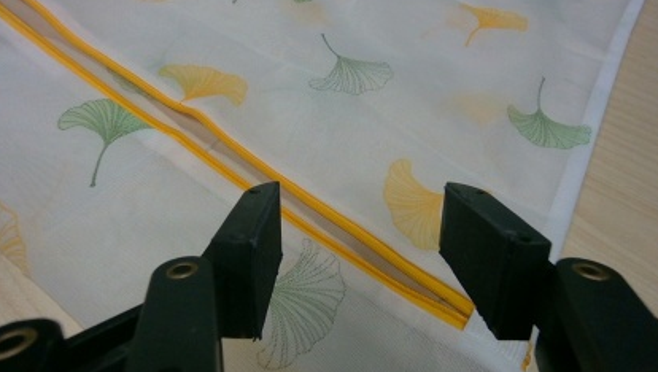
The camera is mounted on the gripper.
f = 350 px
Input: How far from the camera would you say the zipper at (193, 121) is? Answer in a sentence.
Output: The zipper at (193, 121) sits about 7.4in away.
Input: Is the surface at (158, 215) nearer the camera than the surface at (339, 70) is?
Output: Yes
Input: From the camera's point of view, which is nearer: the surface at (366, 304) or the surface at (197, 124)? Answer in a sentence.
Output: The surface at (366, 304) is the nearer one.
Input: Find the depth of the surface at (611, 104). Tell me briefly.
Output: Around 9.3in.
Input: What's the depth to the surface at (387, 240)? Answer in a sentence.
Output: It's about 6.3in away.
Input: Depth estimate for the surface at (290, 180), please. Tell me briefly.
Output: Looks like 6.9in.
